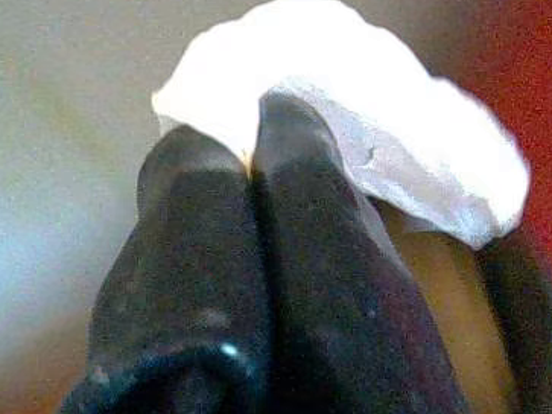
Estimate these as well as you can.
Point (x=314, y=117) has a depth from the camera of 8.2 cm.
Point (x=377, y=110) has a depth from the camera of 9.9 cm.
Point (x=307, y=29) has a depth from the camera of 9.6 cm.
